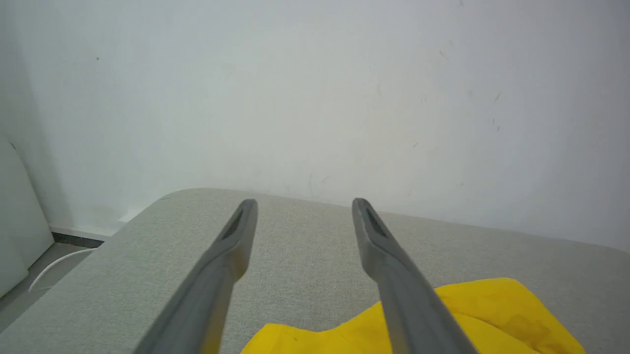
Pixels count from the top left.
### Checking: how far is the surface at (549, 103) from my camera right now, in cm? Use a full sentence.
The surface at (549, 103) appears at a camera distance of 52.7 centimetres.

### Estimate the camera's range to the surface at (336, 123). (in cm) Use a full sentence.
The distance between the lens and the surface at (336, 123) is 57.9 centimetres.

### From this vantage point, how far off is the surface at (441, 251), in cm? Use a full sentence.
From where the picture was taken, the surface at (441, 251) is about 38.7 centimetres away.

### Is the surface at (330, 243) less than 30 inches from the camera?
yes

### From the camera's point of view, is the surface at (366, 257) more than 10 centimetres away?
no

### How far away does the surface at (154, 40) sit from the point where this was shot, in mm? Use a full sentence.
The surface at (154, 40) lies at roughly 522 millimetres from the camera.

